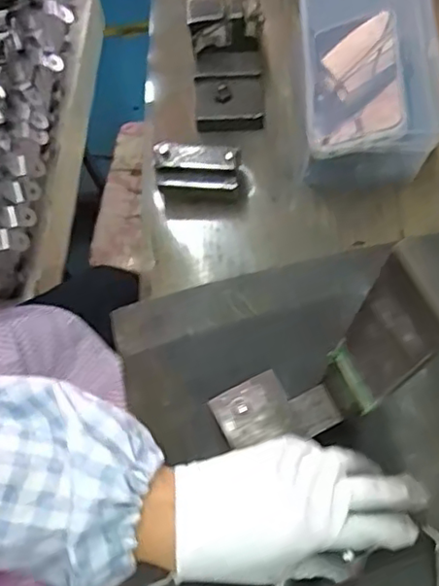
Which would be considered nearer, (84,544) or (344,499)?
(84,544)

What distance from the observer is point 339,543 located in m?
0.36

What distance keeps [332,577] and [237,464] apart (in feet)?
0.32

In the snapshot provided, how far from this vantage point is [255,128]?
22.79 inches

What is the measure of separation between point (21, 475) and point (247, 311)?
22.9 centimetres

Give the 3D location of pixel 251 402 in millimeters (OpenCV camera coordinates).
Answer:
(23, 78, 437)

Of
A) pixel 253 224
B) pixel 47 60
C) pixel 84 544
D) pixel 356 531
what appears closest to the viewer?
pixel 84 544

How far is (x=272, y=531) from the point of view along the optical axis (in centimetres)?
35.1

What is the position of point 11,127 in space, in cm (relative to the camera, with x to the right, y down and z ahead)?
(-21.9, -17.4, 67.3)

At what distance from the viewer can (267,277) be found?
521mm

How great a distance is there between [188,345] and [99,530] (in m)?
0.19

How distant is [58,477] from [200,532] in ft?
0.28

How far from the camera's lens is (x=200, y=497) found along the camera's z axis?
367 mm

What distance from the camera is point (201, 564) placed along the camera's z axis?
35.2cm

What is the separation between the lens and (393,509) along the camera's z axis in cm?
37.1

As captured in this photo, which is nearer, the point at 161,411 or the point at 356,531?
the point at 356,531

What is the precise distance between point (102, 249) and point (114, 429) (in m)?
0.68

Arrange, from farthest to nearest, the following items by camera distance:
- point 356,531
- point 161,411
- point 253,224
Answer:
point 253,224
point 161,411
point 356,531

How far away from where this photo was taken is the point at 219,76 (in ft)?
1.89

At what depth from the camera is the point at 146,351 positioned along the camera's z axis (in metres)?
0.51

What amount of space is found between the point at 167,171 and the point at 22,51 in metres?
0.29

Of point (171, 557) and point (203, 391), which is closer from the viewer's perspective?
point (171, 557)

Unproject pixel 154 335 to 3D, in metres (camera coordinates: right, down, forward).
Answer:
(-0.053, 0.035, 0.513)
